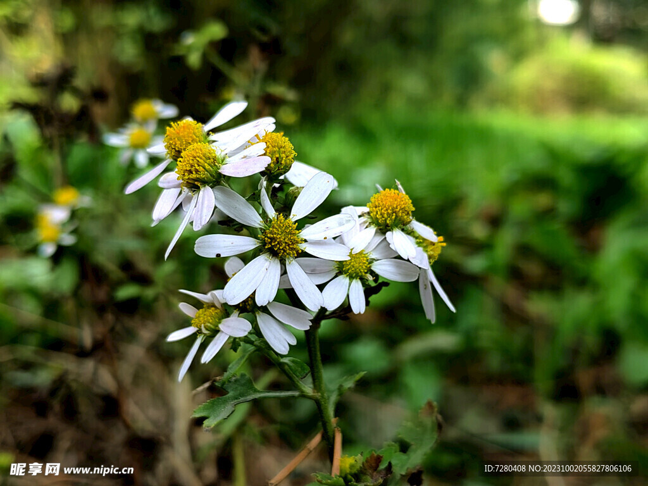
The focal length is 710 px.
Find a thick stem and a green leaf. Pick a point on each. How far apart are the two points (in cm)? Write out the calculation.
Thick stem: at (320, 384), depth ≈ 13.9 cm
Green leaf: at (233, 399), depth ≈ 13.6 cm
Difference in the image plane ≈ 1.7 cm
Depth difference = 13.9 - 13.6 = 0.3 cm
Total distance = √(difference in the image plane² + depth difference²) = √(1.7² + 0.3²) = 1.7 cm
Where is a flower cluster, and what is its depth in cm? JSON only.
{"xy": [278, 233], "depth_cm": 13.6}
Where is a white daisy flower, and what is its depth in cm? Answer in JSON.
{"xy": [276, 243], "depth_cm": 13.6}
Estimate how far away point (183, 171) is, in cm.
13.7
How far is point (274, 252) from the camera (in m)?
0.136
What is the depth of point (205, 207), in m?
0.133
